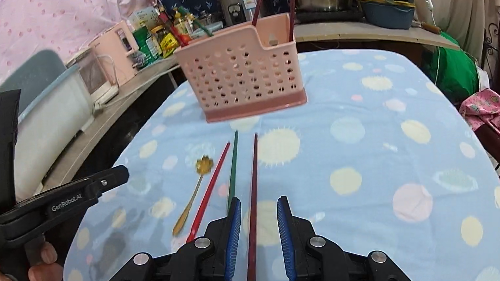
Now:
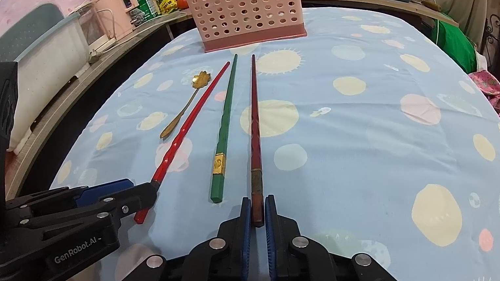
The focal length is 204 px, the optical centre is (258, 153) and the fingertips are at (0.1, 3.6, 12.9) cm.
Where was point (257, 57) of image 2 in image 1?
[258, 138]
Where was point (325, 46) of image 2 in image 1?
[324, 123]
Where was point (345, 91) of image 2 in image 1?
[340, 189]
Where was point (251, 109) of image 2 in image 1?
[252, 213]
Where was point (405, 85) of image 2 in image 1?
[401, 172]
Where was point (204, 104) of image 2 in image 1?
[209, 200]
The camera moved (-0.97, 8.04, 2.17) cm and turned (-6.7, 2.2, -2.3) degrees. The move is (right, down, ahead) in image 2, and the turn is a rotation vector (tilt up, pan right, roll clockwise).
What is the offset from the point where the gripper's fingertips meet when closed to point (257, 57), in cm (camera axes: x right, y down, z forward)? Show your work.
In image 1: (258, 138)
Lens distortion: too large to triangulate
Depth ~ 26.6 cm
Right of the camera ~ -0.1 cm
Down from the camera ~ -13.6 cm
Offset = (right, down, depth) - fingertips = (-0.1, -13.6, 26.6) - (0.1, 3.6, 12.9) = (-0.2, -17.2, 13.7) cm
Would closing now pinch that exact spot? no
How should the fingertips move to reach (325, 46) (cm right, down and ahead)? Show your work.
In image 1: (324, 123)
Lens distortion: too large to triangulate
Depth ~ 25.3 cm
Right of the camera ~ 9.6 cm
Down from the camera ~ -15.4 cm
Offset = (right, down, depth) - fingertips = (9.6, -15.4, 25.3) - (0.1, 3.6, 12.9) = (9.5, -19.0, 12.4) cm
Would closing now pinch that exact spot? no
